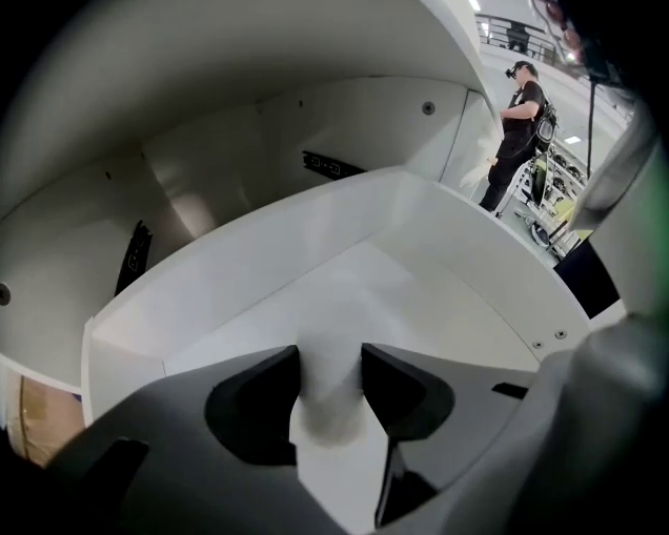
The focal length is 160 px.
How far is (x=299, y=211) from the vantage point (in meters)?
0.108

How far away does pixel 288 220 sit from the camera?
0.348 ft

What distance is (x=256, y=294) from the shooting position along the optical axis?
12.6cm

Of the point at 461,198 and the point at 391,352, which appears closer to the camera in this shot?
the point at 391,352

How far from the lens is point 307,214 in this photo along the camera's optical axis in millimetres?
114

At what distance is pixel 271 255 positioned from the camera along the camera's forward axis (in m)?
0.114

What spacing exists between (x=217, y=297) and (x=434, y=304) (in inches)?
7.39

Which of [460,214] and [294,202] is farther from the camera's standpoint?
[460,214]

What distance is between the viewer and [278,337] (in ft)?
0.383

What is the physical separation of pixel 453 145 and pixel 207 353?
0.301 meters

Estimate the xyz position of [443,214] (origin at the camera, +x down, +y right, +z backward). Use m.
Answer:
(-0.053, 0.110, -0.139)

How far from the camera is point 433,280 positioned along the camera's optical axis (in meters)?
0.153

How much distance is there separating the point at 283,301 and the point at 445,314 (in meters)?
0.152

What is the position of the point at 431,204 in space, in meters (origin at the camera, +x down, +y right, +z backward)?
(-0.065, 0.100, -0.143)

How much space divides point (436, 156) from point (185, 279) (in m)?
0.241

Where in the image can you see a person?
(523, 115)

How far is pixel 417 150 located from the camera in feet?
0.462

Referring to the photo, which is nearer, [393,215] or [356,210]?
[356,210]
